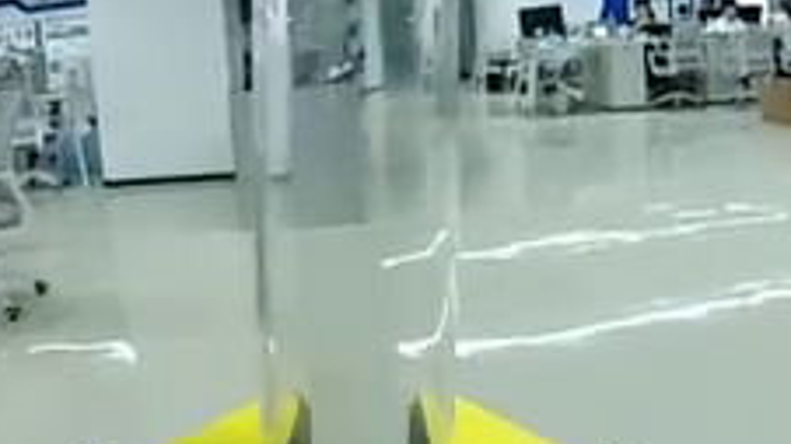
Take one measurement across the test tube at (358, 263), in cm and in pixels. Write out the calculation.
Actual size: about 2.3 cm
Opposite edges: (260, 263), (453, 263)
Size in pixels = 453 - 260 = 193 px
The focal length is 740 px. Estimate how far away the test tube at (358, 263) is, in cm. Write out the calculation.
Distance = focal length * actual size / size in pixels = 740 * 2.3 / 193 = 8.8 cm
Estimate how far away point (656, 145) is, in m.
4.888
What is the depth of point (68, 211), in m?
4.221
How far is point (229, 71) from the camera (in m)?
4.802
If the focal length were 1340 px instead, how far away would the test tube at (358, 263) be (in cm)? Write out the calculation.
Distance = focal length * actual size / size in pixels = 1340 * 2.3 / 193 = 16.0 cm
